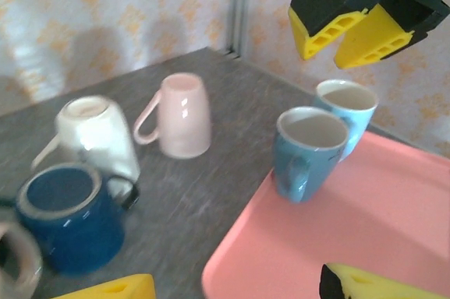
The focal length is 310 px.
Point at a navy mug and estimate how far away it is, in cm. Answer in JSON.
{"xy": [69, 217], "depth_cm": 26.5}
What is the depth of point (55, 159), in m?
0.43
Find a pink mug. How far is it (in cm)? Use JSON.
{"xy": [182, 117], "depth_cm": 41.2}
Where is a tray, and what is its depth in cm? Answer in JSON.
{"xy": [377, 237], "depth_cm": 37.4}
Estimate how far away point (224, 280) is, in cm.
31.8
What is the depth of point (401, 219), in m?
0.40
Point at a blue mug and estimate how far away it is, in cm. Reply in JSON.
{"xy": [311, 151], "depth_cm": 32.5}
